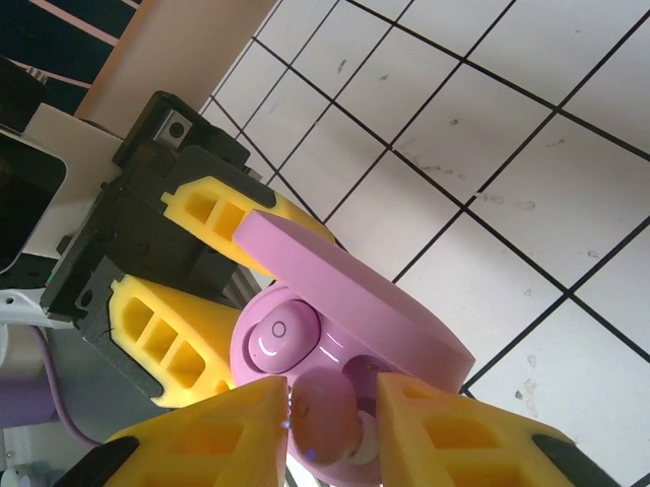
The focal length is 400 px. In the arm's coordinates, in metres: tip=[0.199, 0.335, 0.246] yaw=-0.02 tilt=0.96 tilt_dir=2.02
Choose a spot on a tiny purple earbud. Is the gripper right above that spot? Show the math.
Tiny purple earbud: pixel (287, 334)
Going straight down, the gripper lands at: (333, 395)
Gap right in the image ≈ -0.012 m
Gap up in the image ≈ 0.015 m
Image right, in the arm's axes = (cos(yaw), sin(yaw)) = (cos(-0.02), sin(-0.02)) = (1.000, -0.020)
Image up, in the arm's axes = (-sin(yaw), cos(yaw)) = (0.020, 1.000)
Move = gap right × image right + gap up × image up = -0.012 × (1.000, -0.020) + 0.015 × (0.020, 1.000) = (-0.012, 0.015) m
New position = tip + move = (0.199, 0.335) + (-0.012, 0.015) = (0.187, 0.350) m
Distance to move = √((-0.012)² + 0.015²) = 0.019 m
Lined up (within 0.02 m)? 0.019 < 0.02, so yes
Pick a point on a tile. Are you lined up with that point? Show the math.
Tile: pixel (572, 195)
Going straight down, the gripper lands at: (333, 395)
Gap right in the image ≈ 0.060 m
Gap up in the image ≈ 0.131 m
Image right, in the arm's axes = (cos(yaw), sin(yaw)) = (cos(-0.02), sin(-0.02)) = (1.000, -0.020)
Image up, in the arm's axes = (-sin(yaw), cos(yaw)) = (0.020, 1.000)
Move = gap right × image right + gap up × image up = 0.060 × (1.000, -0.020) + 0.131 × (0.020, 1.000) = (0.063, 0.130) m
New position = tip + move = (0.199, 0.335) + (0.063, 0.130) = (0.262, 0.465) m
Distance to move = √(0.063² + 0.130²) = 0.144 m
Lined up (within 0.02 m)? 0.144 ≥ 0.02, so no
